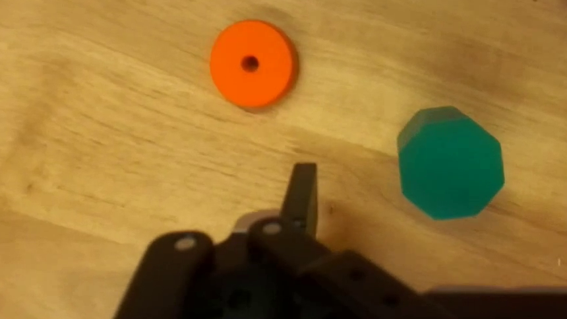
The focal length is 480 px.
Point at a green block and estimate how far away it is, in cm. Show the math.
Position in the image: (450, 152)
Edges: (399, 168), (502, 156)
Span in pixels = √((502 − 399)² + (168 − 156)²) = 104 px
True span ≈ 3.6 cm
Depth = focal length × true span ÷ span in pixels = 480 × 3.6 ÷ 104 = 16.6 cm
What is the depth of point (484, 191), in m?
0.172
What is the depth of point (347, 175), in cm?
21.7
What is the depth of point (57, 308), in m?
0.235
